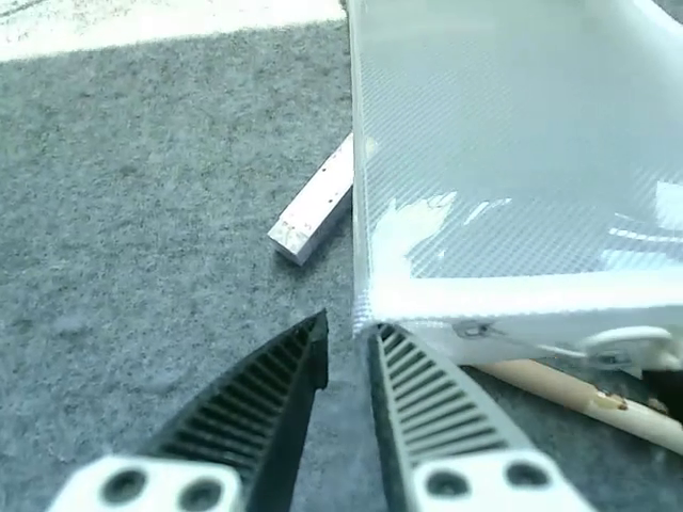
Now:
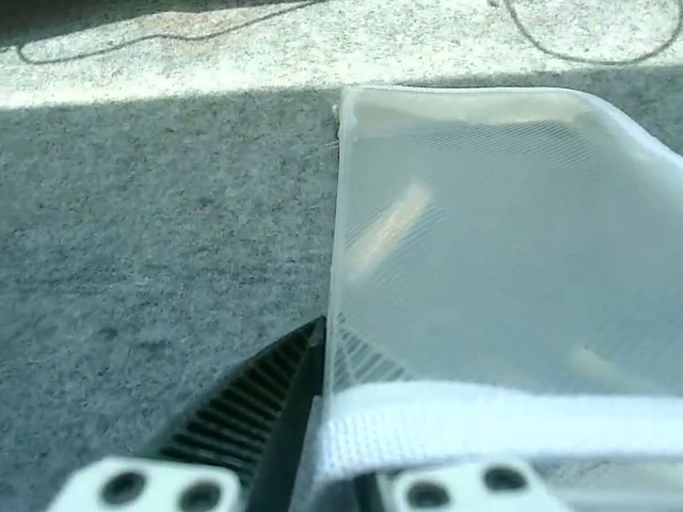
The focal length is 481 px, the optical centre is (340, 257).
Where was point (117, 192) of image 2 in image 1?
[28, 167]
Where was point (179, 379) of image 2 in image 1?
[104, 369]
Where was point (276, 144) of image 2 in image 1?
[204, 103]
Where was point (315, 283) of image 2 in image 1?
[251, 250]
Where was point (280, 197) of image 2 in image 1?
[209, 160]
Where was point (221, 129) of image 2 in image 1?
[142, 90]
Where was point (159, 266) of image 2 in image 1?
[77, 245]
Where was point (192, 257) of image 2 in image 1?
[114, 233]
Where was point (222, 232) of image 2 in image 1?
[147, 202]
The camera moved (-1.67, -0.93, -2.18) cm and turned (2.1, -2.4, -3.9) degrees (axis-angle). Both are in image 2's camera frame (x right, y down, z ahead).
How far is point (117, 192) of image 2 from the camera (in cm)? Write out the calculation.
In image 1: (28, 167)
Lens distortion: small
Without the rotation = (28, 167) rotated by (-2.1, 2.4, 3.9) degrees = (64, 168)
Parallax in x = 64 - 117 = -53 px
Pixels from centre = 64 - 340 = -276 px
Depth = (focal length * move right - pixels from centre * move ahead) / parallax = (481 * (-1.67) - (-276) * (-2.18)) / (-53) = (-803.27 - 601.68) / (-53) = -1404.95 / (-53) = 26.5 cm
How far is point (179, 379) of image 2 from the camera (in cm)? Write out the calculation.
In image 1: (104, 369)
Lens distortion: small
Without the rotation = (104, 369) rotated by (-2.1, 2.4, 3.9) degrees = (119, 370)
Parallax in x = 119 - 179 = -60 px
Pixels from centre = 119 - 340 = -221 px
Depth = (focal length * move right - pixels from centre * move ahead) / parallax = (481 * (-1.67) - (-221) * (-2.18)) / (-60) = (-803.27 - 481.78) / (-60) = -1285.05 / (-60) = 21.4 cm
